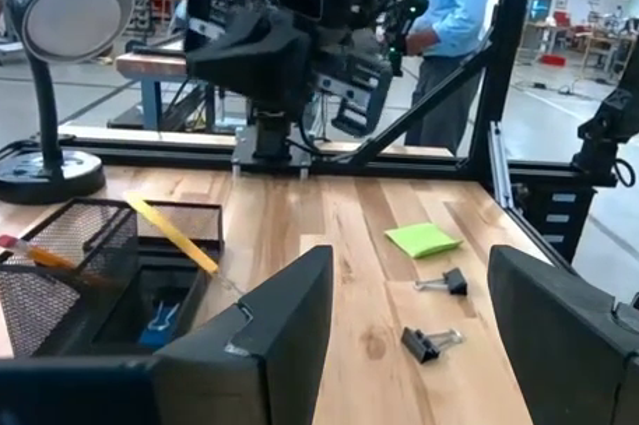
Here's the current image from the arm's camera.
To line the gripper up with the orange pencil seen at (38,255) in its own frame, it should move 23.0 cm left and 8.3 cm down.
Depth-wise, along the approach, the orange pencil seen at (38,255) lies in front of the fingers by 15.9 cm.
